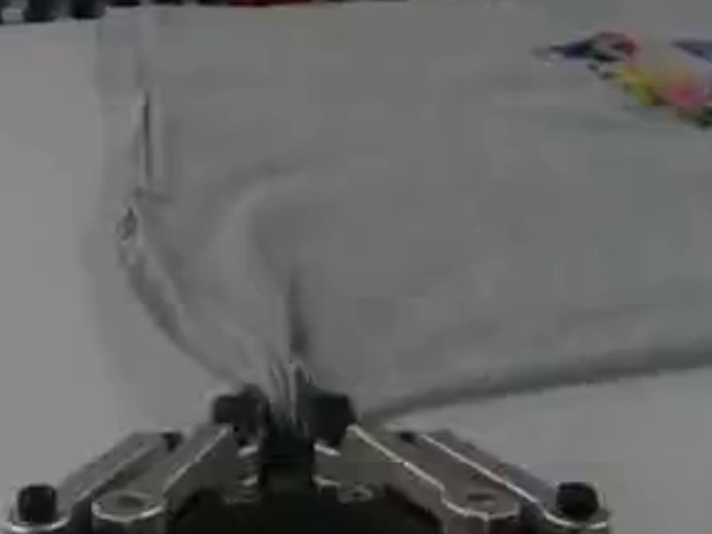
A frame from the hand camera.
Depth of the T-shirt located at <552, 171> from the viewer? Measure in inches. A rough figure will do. approximately 15 inches
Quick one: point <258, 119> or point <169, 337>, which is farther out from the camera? point <258, 119>
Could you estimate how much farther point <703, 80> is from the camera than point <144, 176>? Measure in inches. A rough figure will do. approximately 6 inches
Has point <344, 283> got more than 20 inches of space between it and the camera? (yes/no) no
